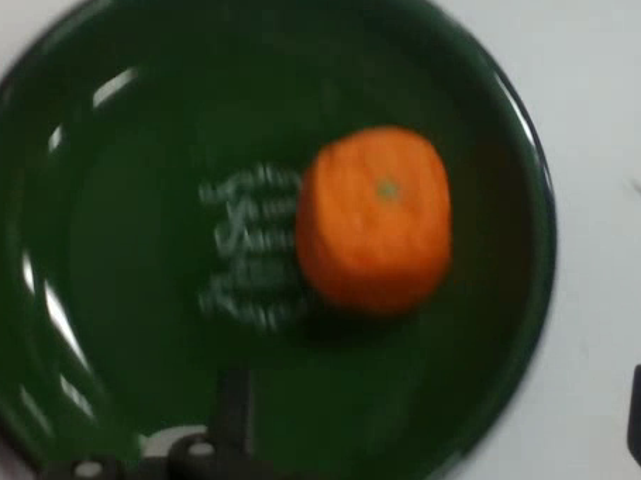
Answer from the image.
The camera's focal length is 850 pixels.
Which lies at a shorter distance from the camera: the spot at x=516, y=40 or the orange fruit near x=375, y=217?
The orange fruit near x=375, y=217
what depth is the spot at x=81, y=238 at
33.4 cm
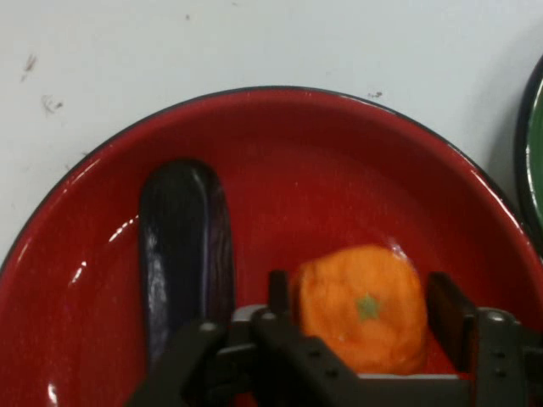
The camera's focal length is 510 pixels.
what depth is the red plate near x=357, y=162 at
25.0 cm
